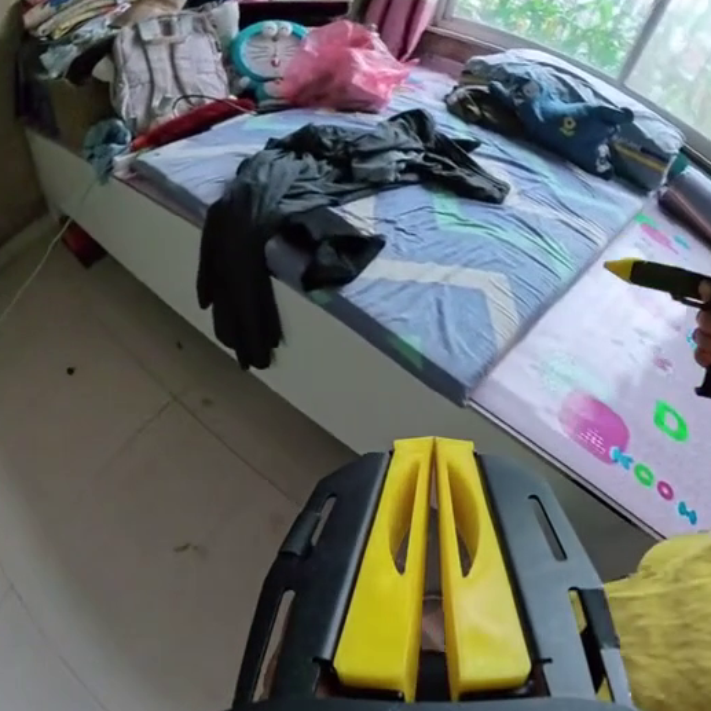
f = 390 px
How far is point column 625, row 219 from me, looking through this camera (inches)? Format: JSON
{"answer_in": 46.4}

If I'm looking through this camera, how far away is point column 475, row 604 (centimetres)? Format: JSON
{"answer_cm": 6.1}

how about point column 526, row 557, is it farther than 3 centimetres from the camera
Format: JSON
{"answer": true}

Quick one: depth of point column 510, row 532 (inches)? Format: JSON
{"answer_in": 3.0}

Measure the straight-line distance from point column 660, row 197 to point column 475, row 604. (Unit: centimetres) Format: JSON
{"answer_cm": 210.5}

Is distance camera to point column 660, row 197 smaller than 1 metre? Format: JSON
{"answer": false}

